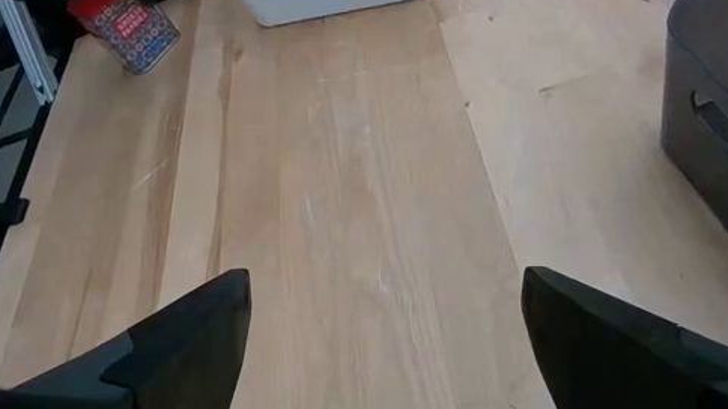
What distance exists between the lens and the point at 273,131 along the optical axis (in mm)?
385

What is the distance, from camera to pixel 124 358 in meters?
0.064

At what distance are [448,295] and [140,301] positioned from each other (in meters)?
0.216

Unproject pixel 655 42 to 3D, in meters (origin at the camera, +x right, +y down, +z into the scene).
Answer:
(0.184, -0.102, 0.315)

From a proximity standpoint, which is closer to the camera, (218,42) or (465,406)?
(465,406)

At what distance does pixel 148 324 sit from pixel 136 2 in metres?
0.476

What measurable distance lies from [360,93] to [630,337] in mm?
323

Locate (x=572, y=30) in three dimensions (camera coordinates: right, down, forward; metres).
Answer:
(0.143, -0.120, 0.342)

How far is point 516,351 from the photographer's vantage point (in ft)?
0.804

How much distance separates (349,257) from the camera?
0.303m

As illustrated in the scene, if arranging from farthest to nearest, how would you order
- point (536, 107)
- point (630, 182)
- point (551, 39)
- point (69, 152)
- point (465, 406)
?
point (69, 152)
point (551, 39)
point (536, 107)
point (630, 182)
point (465, 406)

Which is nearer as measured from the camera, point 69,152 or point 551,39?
point 551,39

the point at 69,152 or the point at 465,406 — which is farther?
the point at 69,152

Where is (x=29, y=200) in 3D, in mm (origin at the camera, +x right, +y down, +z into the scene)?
(-317, -4, 443)

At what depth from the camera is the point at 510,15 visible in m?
0.369

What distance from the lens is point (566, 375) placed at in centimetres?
9.0

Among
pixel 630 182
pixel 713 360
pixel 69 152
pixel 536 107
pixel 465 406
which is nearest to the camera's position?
pixel 713 360

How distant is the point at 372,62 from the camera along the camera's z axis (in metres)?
0.390

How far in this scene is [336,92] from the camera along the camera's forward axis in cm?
38.6

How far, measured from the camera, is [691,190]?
26.0cm

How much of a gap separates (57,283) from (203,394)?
36.7 centimetres

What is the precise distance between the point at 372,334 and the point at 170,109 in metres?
0.302

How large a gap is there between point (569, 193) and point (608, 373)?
21.9cm
